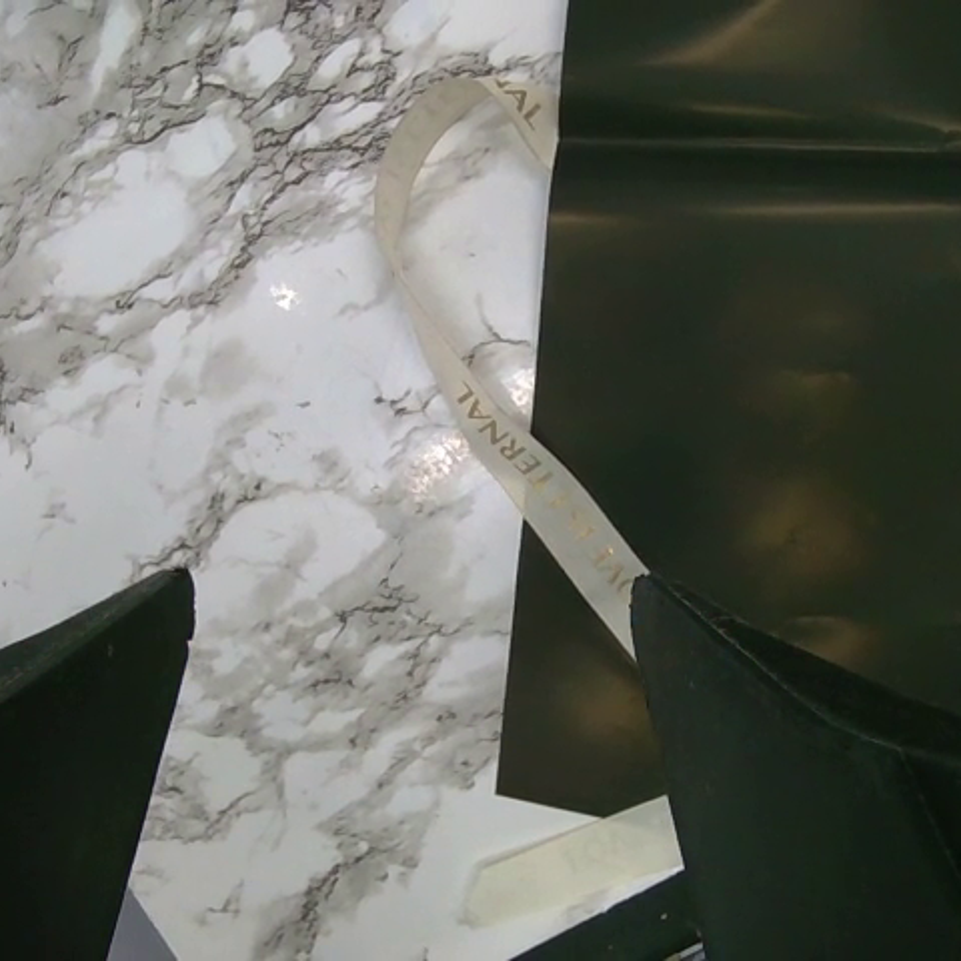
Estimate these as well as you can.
**Question:** The cream ribbon at (x=625, y=849): nearer than 50 centimetres to the end effector's fingertips?
**Answer:** Yes

